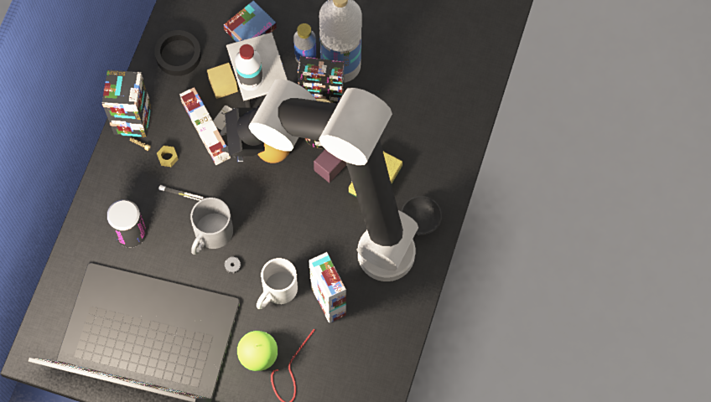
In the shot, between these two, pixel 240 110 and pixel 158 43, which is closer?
pixel 240 110

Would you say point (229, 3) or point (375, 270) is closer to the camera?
point (375, 270)

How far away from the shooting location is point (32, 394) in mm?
3748

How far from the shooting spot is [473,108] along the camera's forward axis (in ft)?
10.420

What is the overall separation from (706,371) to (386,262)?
1243 mm

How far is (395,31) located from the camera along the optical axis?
3241 mm

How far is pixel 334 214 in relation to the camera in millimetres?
3087

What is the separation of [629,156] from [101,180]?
5.150ft

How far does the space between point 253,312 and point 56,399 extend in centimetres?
96.3

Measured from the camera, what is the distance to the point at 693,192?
395.4 cm

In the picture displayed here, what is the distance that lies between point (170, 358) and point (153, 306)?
120 millimetres

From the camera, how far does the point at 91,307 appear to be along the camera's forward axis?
2999 millimetres

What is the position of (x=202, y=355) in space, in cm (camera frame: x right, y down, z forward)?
(-31.3, 31.6, 296.5)

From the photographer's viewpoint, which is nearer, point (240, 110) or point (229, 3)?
point (240, 110)

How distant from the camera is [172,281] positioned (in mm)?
3033

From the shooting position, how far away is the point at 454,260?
3.882 m

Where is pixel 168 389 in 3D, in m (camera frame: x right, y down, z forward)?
(-0.365, 0.368, 2.823)

